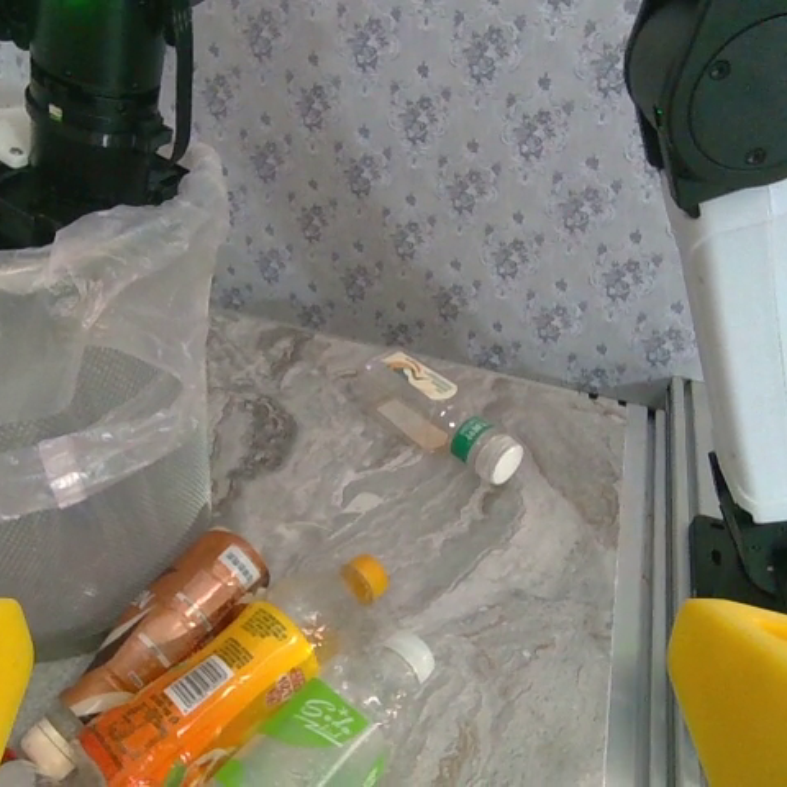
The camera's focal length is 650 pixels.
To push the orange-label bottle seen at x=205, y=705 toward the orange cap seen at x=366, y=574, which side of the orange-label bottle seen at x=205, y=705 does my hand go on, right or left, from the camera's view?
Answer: Left
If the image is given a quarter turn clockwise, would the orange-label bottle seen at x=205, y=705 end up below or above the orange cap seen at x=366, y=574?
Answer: Above
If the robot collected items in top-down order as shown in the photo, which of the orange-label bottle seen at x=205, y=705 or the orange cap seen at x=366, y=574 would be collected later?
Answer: The orange-label bottle
